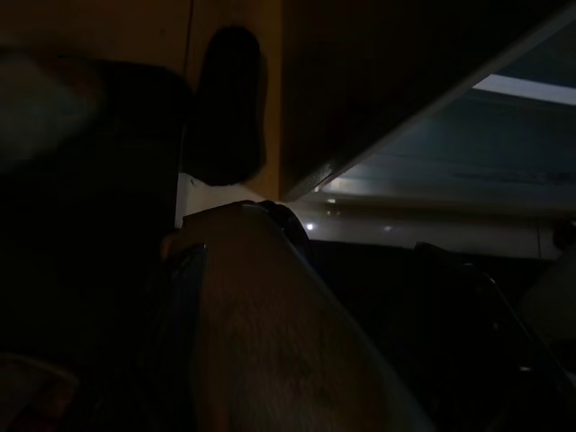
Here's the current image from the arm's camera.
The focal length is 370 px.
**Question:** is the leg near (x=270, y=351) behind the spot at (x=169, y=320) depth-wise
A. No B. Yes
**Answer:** B.

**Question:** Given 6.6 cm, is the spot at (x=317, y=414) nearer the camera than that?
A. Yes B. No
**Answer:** B.

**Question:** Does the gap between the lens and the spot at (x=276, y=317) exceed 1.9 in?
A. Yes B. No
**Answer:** A.

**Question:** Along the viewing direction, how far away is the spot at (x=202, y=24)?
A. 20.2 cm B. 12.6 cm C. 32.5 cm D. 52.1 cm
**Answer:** D.

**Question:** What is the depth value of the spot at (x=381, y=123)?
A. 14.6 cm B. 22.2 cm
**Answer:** B.

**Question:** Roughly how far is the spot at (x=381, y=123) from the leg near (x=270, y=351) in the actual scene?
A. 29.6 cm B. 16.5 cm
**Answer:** B.

